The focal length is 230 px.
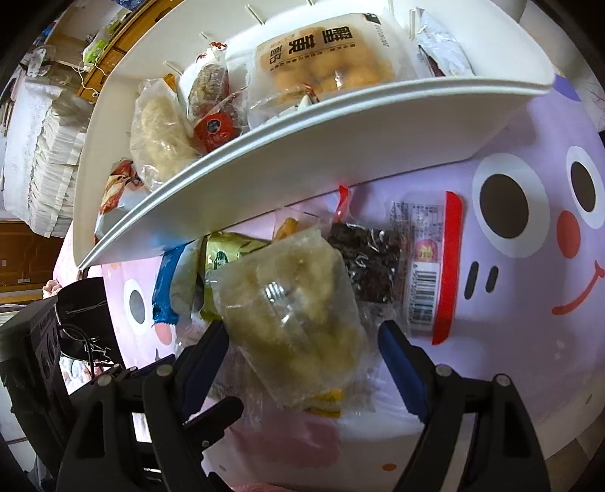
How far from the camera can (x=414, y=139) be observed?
0.234ft

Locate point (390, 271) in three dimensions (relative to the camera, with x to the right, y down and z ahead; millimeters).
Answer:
(45, 6, 114)

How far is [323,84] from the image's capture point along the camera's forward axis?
0.325 feet

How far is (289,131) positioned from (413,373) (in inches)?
3.50

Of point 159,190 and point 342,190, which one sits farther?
point 342,190

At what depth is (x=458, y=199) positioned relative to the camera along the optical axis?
0.107 m

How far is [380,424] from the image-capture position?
0.130 meters

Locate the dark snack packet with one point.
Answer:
[367,261]

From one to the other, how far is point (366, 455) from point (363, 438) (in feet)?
0.075

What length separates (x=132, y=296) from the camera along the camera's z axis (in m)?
0.228

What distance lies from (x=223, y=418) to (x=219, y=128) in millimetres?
179

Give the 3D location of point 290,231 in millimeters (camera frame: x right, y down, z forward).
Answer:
(-7, -16, 129)

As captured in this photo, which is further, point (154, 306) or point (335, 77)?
point (154, 306)

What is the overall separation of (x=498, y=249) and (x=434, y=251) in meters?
0.044

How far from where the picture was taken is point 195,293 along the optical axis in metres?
0.164

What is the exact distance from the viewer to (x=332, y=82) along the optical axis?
9.7 centimetres

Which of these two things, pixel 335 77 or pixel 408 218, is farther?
pixel 408 218

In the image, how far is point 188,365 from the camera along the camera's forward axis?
73mm
